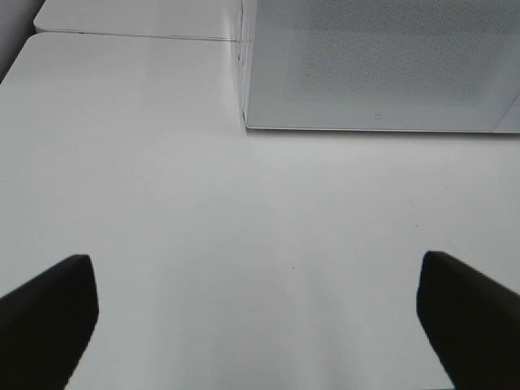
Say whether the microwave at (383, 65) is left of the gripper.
No.
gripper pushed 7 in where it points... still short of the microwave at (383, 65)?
Yes.
